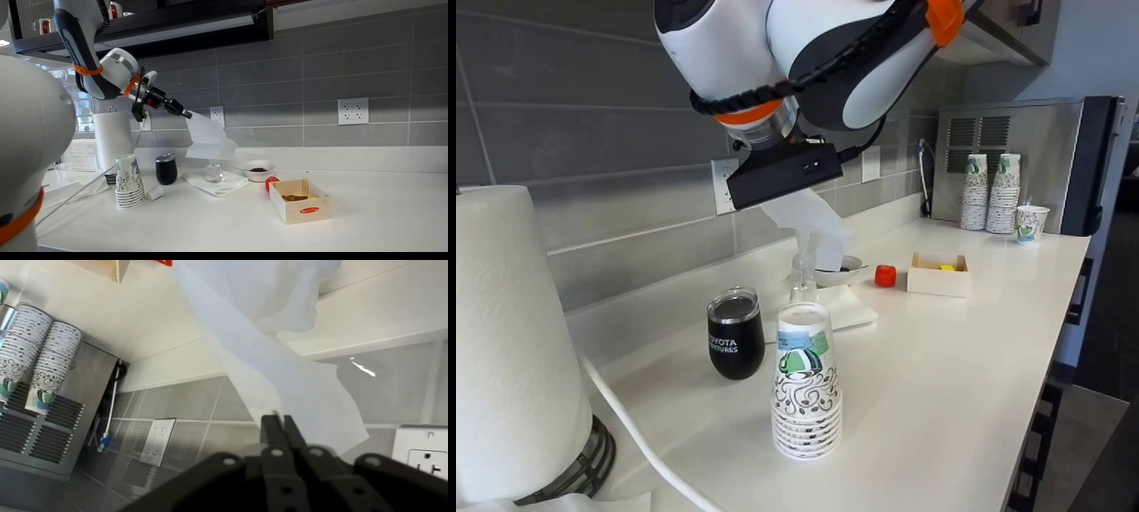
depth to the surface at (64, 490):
52 inches
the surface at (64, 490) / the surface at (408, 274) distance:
53 inches
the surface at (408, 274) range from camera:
18 inches
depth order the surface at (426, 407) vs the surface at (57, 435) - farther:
the surface at (57, 435)
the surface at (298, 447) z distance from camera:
5 inches
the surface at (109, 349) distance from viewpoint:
46 inches
